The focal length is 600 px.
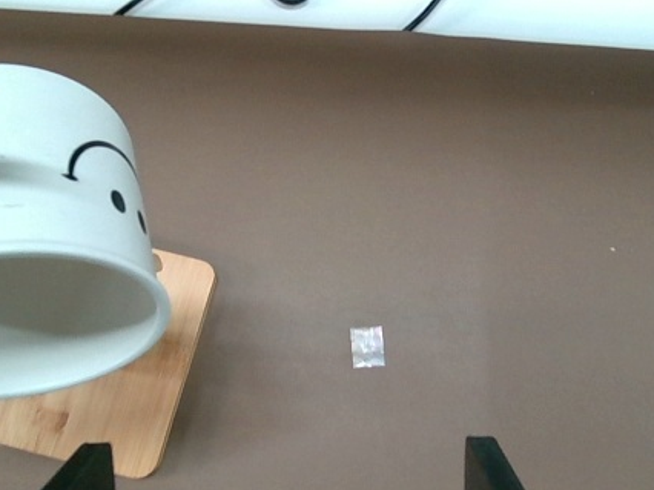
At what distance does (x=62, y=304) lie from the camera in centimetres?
24.4

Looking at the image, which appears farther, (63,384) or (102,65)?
(102,65)

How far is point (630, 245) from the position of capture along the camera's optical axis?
485mm

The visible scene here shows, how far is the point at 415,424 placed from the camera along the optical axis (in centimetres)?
43.9

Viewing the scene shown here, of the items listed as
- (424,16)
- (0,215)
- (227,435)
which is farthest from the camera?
(424,16)

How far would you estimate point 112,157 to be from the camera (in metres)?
0.208

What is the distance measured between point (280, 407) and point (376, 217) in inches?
6.55

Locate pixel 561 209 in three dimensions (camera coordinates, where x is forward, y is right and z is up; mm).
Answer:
(492, 195, 30)

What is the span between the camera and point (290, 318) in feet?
1.506

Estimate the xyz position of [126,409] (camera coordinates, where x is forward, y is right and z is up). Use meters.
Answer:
(0.429, -0.144, -0.117)

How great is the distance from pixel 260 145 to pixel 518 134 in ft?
0.729

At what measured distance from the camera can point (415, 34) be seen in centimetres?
53.5

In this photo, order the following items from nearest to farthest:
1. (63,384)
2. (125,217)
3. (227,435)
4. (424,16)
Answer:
(125,217) → (63,384) → (227,435) → (424,16)

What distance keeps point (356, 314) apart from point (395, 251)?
0.060 metres

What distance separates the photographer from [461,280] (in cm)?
47.1

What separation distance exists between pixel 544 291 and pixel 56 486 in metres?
0.414

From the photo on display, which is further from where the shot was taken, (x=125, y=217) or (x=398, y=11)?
(x=398, y=11)

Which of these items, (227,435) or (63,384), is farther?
(227,435)

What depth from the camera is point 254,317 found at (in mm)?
458

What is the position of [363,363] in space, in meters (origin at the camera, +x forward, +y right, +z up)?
(0.450, 0.027, -0.089)

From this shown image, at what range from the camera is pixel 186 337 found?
0.444 metres

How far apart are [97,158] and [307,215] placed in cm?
28.9

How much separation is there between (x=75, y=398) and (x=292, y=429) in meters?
0.157
